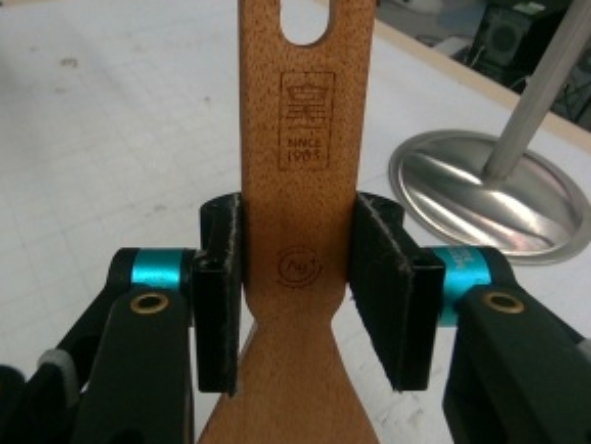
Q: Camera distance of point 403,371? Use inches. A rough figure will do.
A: Around 3 inches.
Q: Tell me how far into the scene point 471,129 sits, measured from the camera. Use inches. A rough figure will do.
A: Around 16 inches.
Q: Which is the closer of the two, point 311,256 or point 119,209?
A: Point 311,256.
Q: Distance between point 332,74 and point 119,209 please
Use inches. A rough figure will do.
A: Around 10 inches.
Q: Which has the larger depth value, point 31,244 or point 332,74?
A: Point 31,244.
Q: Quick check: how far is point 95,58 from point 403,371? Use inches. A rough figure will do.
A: Around 18 inches.
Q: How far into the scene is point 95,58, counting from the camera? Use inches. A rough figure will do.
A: Around 17 inches.
